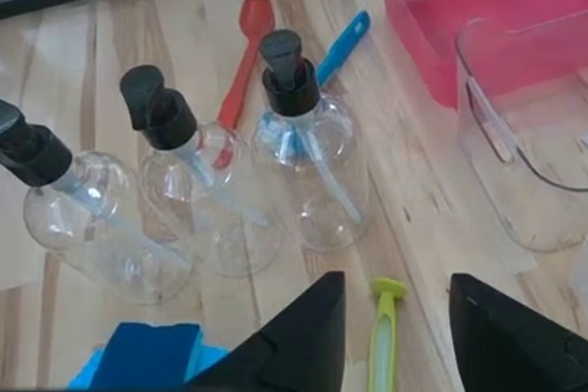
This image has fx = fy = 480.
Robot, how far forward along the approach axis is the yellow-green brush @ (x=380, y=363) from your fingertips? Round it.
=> approximately 19 cm
